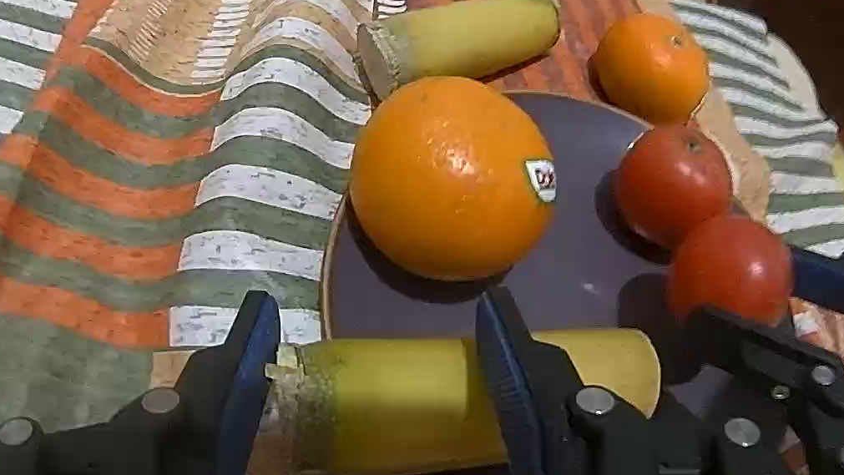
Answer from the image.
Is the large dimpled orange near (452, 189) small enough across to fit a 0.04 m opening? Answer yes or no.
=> no
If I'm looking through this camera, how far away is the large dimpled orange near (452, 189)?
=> 0.136 m
